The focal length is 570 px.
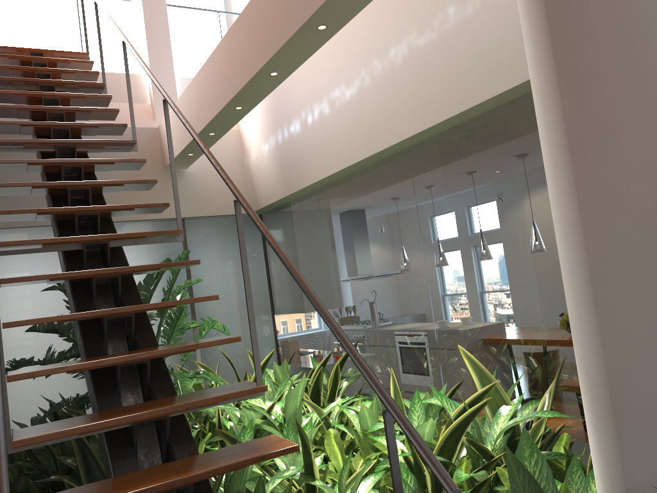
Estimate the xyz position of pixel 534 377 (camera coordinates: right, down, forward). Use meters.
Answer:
(1.01, 0.64, 2.79)

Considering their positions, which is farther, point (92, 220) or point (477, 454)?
point (92, 220)

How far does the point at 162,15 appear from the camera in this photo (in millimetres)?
5289

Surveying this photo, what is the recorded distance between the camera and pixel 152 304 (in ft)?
7.16

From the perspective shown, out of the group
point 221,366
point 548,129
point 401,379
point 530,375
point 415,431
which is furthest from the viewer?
point 221,366

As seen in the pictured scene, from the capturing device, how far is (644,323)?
1306mm

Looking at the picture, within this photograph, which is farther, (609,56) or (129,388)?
(129,388)

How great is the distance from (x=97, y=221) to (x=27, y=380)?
94.4 inches

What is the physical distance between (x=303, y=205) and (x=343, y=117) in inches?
43.5

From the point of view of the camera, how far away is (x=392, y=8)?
3.27m

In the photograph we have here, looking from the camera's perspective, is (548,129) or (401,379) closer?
(548,129)

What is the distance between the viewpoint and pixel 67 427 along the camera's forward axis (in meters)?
1.67

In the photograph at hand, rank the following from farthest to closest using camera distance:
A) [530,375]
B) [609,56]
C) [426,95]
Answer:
[426,95]
[530,375]
[609,56]

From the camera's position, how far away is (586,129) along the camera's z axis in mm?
1365

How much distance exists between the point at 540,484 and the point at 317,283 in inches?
128

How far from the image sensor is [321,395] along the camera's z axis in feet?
11.0

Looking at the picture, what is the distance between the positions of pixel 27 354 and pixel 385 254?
9.58 ft

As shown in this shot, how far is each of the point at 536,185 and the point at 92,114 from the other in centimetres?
283

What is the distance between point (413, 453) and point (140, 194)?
3770mm

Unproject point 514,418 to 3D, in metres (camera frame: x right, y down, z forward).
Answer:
(0.73, 0.67, 2.22)

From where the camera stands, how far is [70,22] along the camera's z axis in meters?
6.17

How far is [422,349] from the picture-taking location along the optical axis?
3.53m

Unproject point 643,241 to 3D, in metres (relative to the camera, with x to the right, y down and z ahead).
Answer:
(0.73, -0.01, 1.31)
